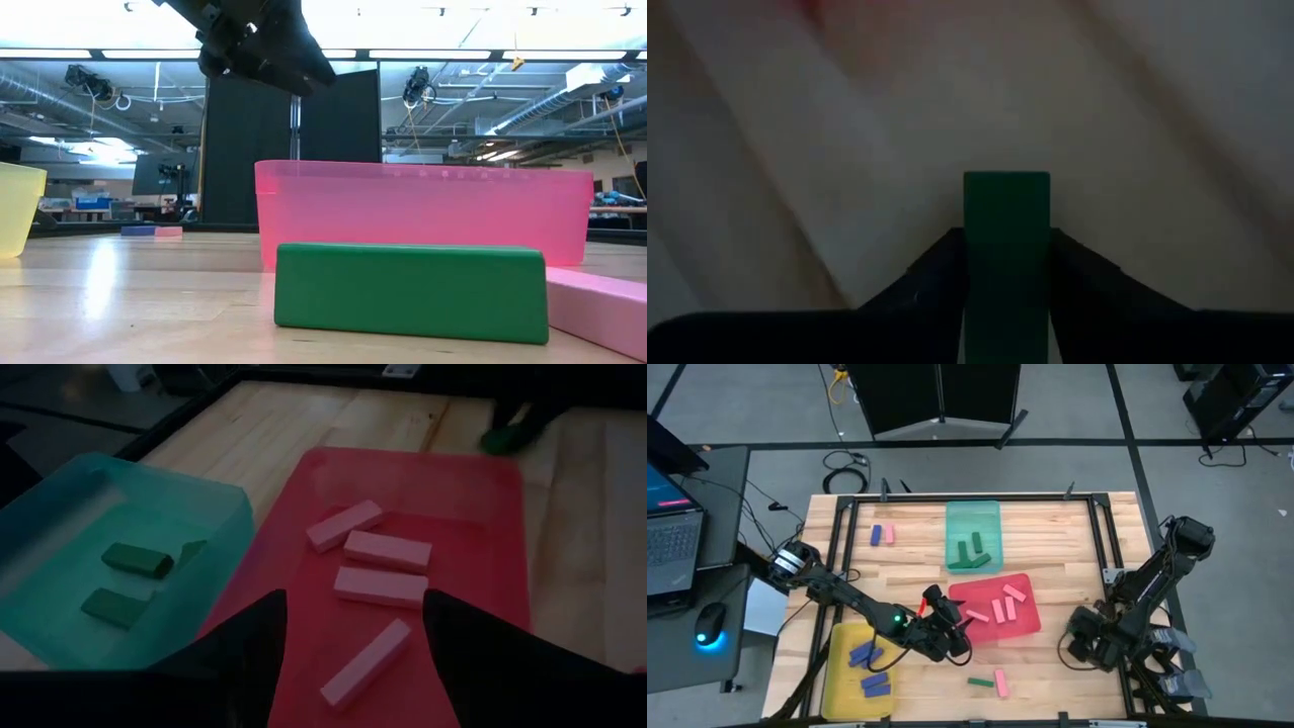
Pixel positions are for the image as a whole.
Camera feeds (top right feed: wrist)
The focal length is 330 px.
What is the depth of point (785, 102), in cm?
12.3
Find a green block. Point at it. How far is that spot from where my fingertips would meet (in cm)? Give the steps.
Where the fingertips would meet: at (1005, 239), depth ≈ 10.9 cm
Green block: at (1007, 257), depth ≈ 9.0 cm
Forward = object depth − fingertip depth = 9.0 − 10.9 = -1.9 cm
Right of the fingertips ≈ -0.1 cm
Down from the fingertips ≈ 0.2 cm
Total distance = √(forward² + right² + down²) = √((-1.9)² + (-0.1)² + 0.2²) = 1.9 cm
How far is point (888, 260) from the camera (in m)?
0.12
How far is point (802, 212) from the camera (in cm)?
12.1
